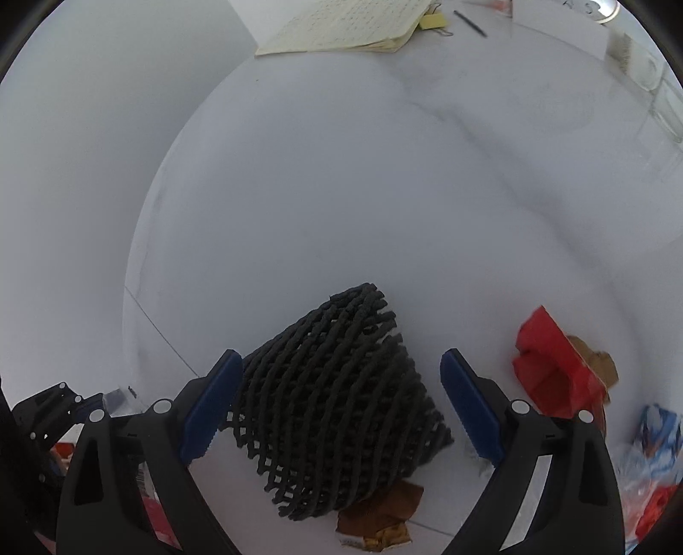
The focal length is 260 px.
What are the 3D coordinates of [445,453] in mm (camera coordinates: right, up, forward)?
(56, -92, 111)

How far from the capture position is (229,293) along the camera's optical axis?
0.18 meters

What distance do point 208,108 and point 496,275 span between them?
401 millimetres

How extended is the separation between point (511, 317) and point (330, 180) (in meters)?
0.14

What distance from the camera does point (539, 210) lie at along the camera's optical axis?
0.13 metres

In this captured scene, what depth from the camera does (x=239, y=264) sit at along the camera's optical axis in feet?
0.60

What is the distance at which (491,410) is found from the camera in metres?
0.07

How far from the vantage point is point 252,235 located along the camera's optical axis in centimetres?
18.5

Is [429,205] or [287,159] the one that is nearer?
[429,205]

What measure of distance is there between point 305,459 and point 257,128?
274mm

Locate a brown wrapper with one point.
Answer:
(376, 516)

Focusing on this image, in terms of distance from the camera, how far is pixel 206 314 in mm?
181

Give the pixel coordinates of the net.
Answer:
[341, 405]

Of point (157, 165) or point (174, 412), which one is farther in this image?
point (157, 165)

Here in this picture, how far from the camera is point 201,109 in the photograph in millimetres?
294

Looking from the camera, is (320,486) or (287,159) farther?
(287,159)

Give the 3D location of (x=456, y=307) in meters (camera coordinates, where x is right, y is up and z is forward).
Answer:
(0.062, -0.014, 0.130)

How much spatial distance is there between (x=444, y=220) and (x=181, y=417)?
15.9 cm

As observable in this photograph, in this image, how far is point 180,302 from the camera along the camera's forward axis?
194 millimetres
